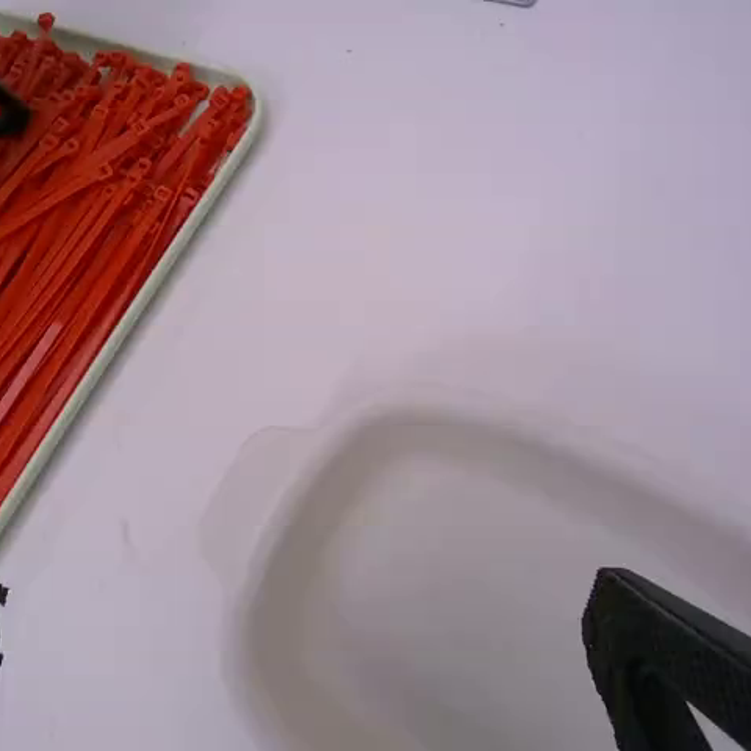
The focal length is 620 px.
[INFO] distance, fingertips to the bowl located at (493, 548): 17 centimeters
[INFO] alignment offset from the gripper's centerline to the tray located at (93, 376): left by 10 centimeters, down by 5 centimeters
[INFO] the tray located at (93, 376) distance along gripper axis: 20 centimeters
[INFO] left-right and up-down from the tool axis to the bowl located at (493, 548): right by 8 centimeters, down by 9 centimeters
